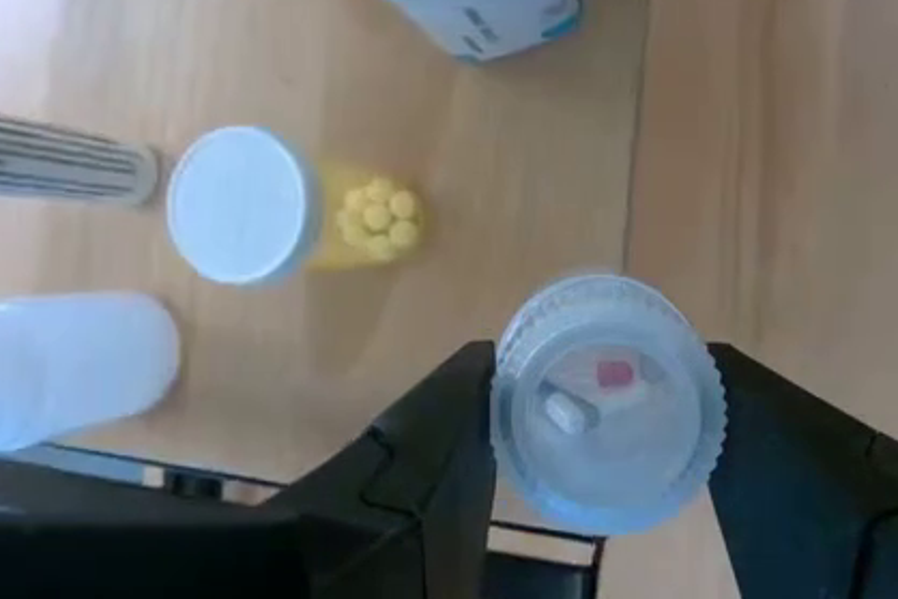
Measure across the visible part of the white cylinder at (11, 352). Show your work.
Real span ≈ 3.1 cm
Edges: (5, 301), (22, 448)
Span in pixels = √((22 − 5)² + (448 − 301)²) = 148 px
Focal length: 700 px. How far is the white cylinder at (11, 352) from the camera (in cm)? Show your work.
Depth = focal length × real span / span in pixels = 700 × 3.1 / 148 = 14.7 cm
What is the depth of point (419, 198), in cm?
17.2
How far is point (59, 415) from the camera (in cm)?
15.2
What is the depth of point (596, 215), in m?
0.164
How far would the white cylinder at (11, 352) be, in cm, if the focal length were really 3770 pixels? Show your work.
Depth = focal length × real span / span in pixels = 3770 × 3.1 / 148 = 79.0 cm
